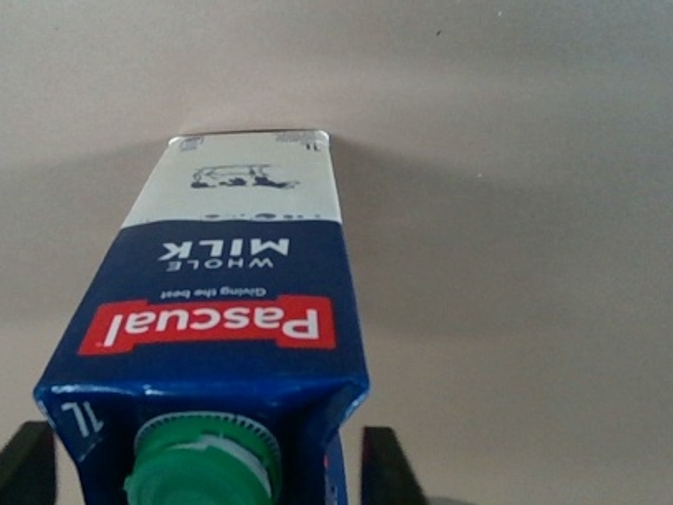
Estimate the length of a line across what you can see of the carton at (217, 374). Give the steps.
Real size ≈ 6.9 cm
Endpoints: (42, 374), (367, 374)
Apparent size = 367 - 42 = 325 px
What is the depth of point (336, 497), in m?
0.144
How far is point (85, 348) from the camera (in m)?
0.143
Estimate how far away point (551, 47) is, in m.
0.281
